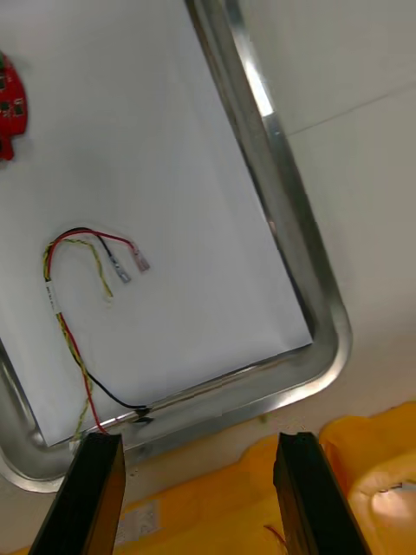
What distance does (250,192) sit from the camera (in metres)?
0.241

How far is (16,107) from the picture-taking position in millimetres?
226

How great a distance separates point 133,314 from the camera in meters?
0.246

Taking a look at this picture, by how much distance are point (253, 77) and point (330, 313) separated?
16.0 centimetres

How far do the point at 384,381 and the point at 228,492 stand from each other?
14.4 centimetres

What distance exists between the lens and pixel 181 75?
0.230m

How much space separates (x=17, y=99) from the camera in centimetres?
22.5

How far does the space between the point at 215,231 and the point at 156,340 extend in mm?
89

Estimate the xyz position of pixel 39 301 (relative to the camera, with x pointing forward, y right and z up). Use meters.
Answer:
(0.242, -0.114, -0.017)

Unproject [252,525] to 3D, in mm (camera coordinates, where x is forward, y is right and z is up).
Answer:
(199, 31, -146)

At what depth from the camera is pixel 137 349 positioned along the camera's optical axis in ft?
0.817

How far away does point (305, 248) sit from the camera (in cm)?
22.6

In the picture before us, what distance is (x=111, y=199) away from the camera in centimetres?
23.7

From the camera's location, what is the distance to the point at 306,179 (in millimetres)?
244

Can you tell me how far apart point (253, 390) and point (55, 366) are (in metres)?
0.143

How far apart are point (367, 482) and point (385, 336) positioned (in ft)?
0.347

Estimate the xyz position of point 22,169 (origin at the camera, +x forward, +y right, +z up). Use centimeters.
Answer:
(23.2, -12.2, 7.4)

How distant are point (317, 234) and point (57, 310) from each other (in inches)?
7.30
